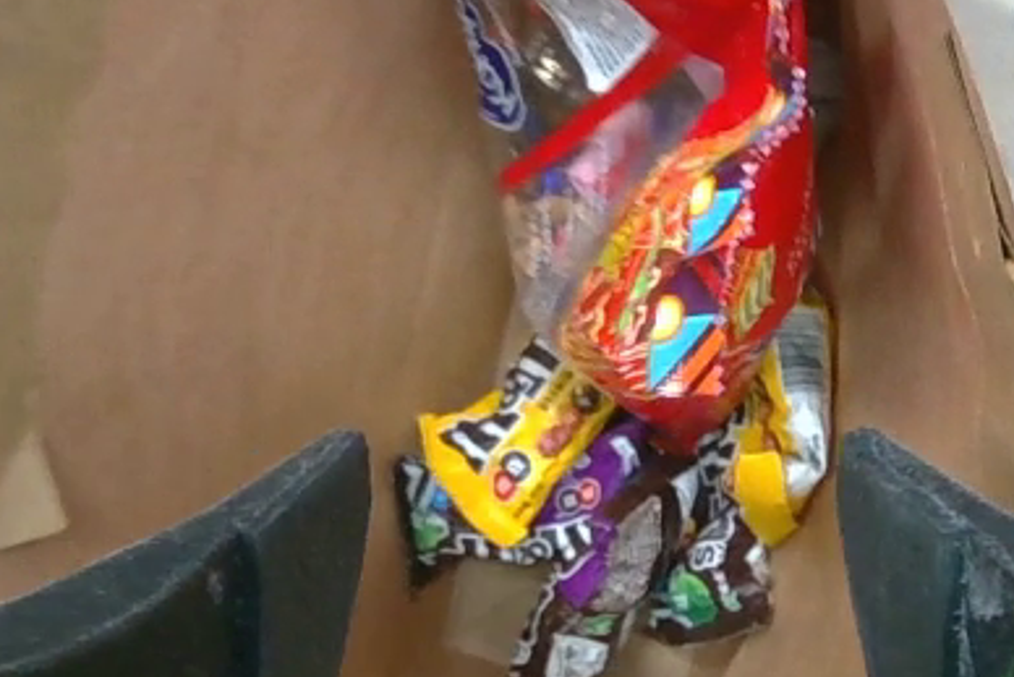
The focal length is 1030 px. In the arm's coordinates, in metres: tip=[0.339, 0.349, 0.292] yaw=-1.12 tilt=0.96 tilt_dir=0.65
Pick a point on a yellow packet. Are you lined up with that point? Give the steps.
Yellow packet: at (782, 458)
Where the gripper would land if it went straight down: (780, 409)
Error right in the picture ≈ 0.002 m
Error up in the picture ≈ -0.017 m
Picture right, in the arm's axes = (cos(yaw), sin(yaw)) = (cos(-1.12), sin(-1.12)) = (0.436, -0.900)
Picture up, in the arm's axes = (-sin(yaw), cos(yaw)) = (0.900, 0.436)
Move = error right × picture right + error up × picture up = 0.002 × (0.436, -0.900) + (-0.017) × (0.900, 0.436) = (-0.014, -0.009) m
Target = tip + move = (0.339, 0.349) + (-0.014, -0.009) = (0.325, 0.340) m
Length of the move = √((-0.014)² + (-0.009)²) = 0.017 m
Lined up (within 0.02 m)? 0.017 < 0.02, so yes
